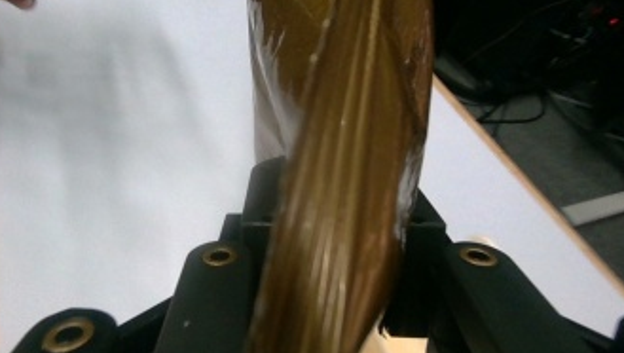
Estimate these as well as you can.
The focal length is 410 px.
The extra depth of the surface at (x=623, y=209) over the surface at (x=25, y=61) is 43.4 in.
The vector from the surface at (x=558, y=219) to the surface at (x=592, y=76) has a length of 72.7 in.
For the surface at (x=539, y=169) versus the surface at (x=566, y=228), closer to the camera is the surface at (x=566, y=228).
The straight-line distance between the surface at (x=25, y=61) and the surface at (x=623, y=209) is 69.9 in.
A straight line from the surface at (x=539, y=169) to the surface at (x=137, y=2) would be 59.0 in long.
